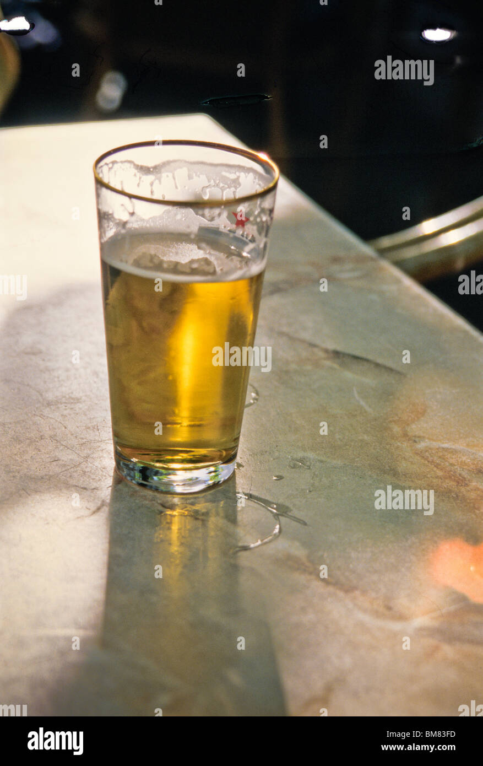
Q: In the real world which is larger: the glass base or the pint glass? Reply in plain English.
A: The pint glass is bigger in reality.
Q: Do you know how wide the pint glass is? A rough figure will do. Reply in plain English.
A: Somewhere near 7 centimetres.
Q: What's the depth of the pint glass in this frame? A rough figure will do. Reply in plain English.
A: Somewhere near 51 centimetres.
